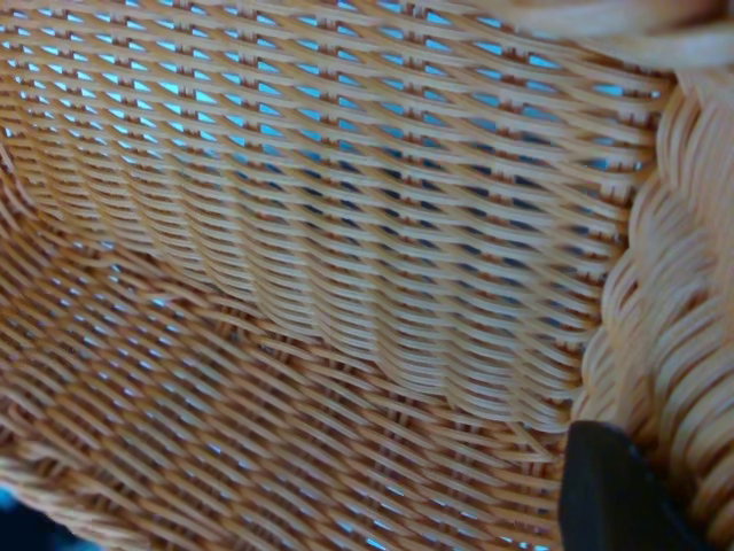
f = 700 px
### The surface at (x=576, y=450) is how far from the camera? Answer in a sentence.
It's roughly 11.4 centimetres from the lens.

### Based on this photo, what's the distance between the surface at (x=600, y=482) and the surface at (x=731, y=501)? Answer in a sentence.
The distance is about 1.7 centimetres.

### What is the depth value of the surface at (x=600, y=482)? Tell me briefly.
Estimated at 10.1 centimetres.

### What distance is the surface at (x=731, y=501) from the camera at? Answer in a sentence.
I'd estimate 9.2 centimetres.

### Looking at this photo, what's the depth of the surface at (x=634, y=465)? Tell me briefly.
Roughly 10.6 centimetres.

